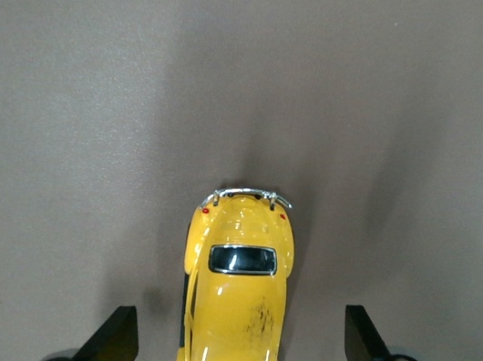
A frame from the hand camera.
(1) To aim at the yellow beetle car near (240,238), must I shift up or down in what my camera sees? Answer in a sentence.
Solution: Pointing the TCP at the yellow beetle car means moving it in the image up.
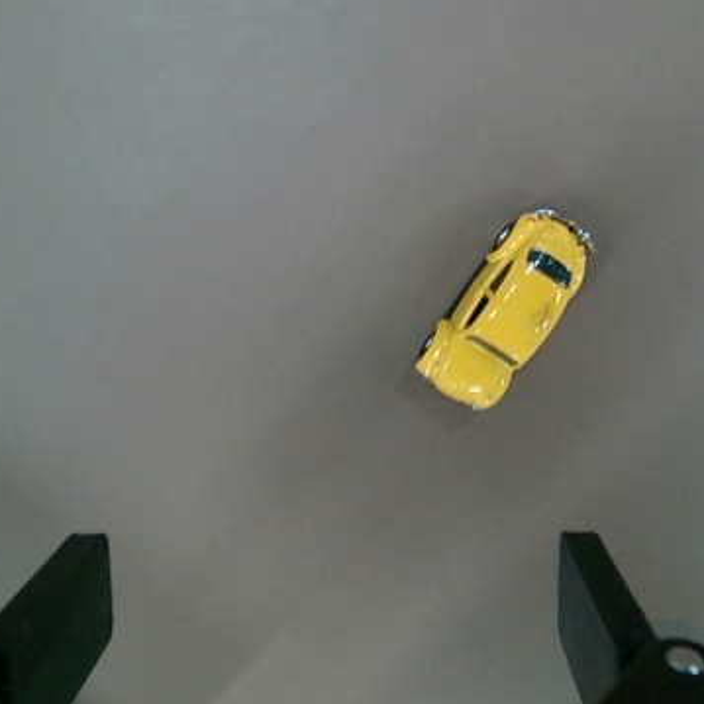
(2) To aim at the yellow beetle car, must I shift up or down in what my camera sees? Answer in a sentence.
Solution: Pointing the TCP at the yellow beetle car means moving it in the image up.
